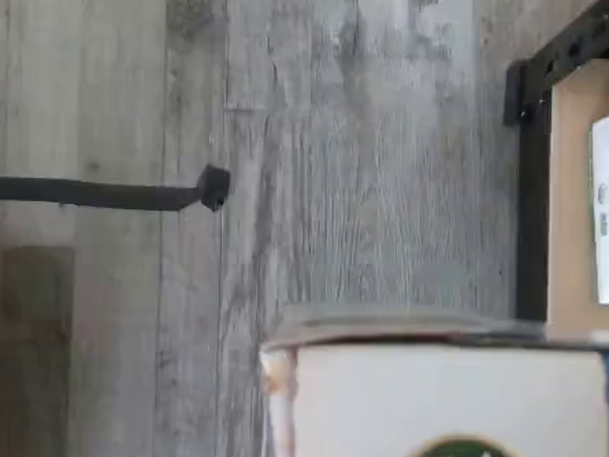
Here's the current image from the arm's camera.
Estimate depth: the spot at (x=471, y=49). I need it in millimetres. ~676 millimetres
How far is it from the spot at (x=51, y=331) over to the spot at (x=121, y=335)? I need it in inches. ~2.1 inches
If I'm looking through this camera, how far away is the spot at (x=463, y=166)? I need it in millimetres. ~664 millimetres
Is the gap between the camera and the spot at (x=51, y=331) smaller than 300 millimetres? no
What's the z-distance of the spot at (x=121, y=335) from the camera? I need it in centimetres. ~62.9 centimetres
